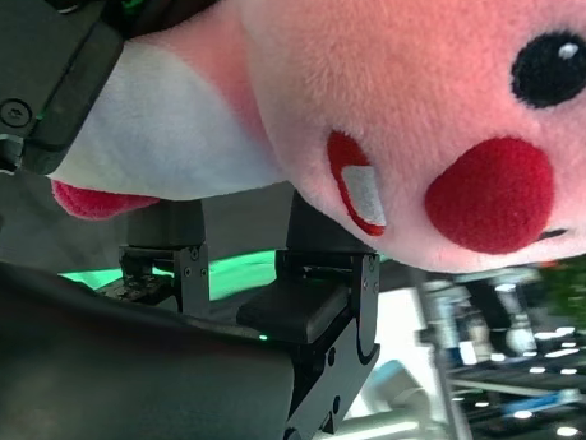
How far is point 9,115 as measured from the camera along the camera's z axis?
69mm

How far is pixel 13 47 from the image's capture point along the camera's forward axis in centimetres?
6.8

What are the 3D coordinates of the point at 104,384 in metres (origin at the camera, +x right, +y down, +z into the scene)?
(-0.023, 0.020, 0.060)

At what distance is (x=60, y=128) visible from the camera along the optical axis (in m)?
0.073

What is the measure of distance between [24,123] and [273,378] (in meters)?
0.053

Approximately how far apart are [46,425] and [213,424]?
0.023 metres

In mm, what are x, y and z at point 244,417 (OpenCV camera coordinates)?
(-7, 30, 75)

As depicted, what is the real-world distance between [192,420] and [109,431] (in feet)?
0.040

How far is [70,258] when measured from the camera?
80.9 cm

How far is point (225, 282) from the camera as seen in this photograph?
929 millimetres

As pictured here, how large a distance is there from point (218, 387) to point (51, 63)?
5.1 centimetres

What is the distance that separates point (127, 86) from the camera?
0.084 metres

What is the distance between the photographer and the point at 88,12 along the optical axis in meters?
0.073

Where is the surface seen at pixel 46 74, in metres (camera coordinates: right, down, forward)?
(-0.034, -0.020, 0.070)

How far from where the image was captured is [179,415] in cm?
6.7

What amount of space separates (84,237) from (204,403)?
31.78 inches

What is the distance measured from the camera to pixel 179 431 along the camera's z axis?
0.066 metres
